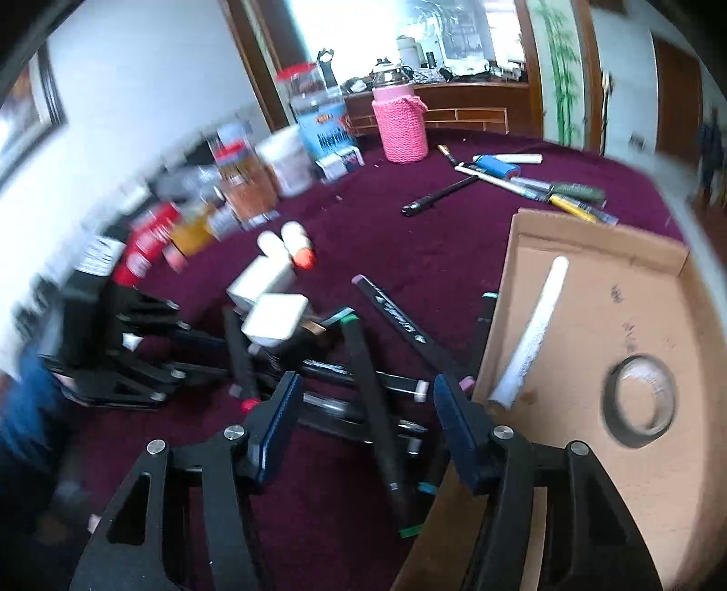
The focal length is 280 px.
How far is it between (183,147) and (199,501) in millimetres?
1771

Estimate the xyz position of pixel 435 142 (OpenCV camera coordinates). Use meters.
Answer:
(0.141, -0.330, 0.481)

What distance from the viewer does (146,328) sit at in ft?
0.628

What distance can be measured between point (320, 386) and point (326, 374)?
0.014 metres

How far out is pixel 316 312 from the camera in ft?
0.817

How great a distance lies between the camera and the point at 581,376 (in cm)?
13.7

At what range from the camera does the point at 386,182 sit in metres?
0.398

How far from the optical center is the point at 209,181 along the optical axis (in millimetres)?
1062

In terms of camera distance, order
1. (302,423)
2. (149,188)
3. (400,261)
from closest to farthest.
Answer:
(302,423)
(400,261)
(149,188)

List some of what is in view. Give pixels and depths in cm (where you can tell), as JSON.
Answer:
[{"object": "orange cap", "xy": [304, 260], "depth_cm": 28.7}, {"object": "tape roll", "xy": [639, 400]}, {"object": "markers", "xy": [377, 400], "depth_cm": 15.2}, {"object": "pink knitted cup", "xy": [402, 124], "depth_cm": 38.0}, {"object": "white marker", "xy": [536, 328], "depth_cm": 16.1}]

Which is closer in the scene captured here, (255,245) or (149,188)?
(255,245)

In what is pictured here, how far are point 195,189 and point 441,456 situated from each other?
1387mm

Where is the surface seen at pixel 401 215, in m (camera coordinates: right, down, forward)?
(0.044, -0.111, 0.323)

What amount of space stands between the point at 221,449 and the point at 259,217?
1.391 ft

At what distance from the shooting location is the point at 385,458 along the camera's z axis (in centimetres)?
12.8

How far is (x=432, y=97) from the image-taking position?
85.9 centimetres

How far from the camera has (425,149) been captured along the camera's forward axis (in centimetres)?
42.5

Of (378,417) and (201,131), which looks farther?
(201,131)
